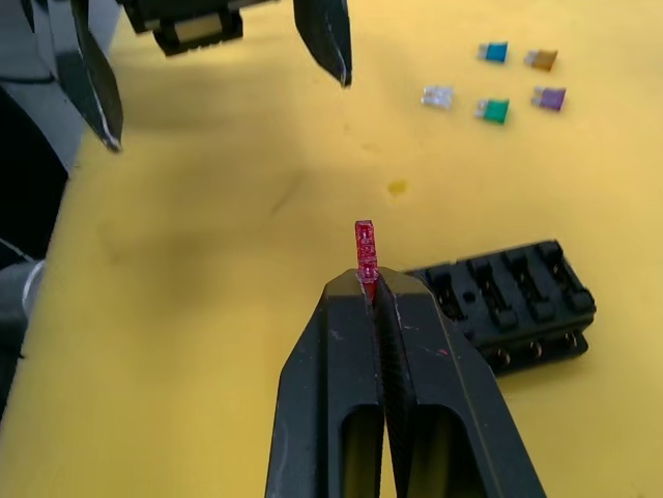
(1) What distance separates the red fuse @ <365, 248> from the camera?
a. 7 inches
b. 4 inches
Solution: b
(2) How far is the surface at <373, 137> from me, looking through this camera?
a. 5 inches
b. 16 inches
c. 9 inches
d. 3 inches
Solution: c
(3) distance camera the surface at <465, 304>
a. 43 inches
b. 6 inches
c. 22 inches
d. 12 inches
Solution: b
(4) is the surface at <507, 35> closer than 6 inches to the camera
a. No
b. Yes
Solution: a
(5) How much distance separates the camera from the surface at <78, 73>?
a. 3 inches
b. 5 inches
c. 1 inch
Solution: b
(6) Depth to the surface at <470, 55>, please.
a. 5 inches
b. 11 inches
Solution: b
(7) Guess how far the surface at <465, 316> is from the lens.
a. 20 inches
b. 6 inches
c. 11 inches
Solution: b
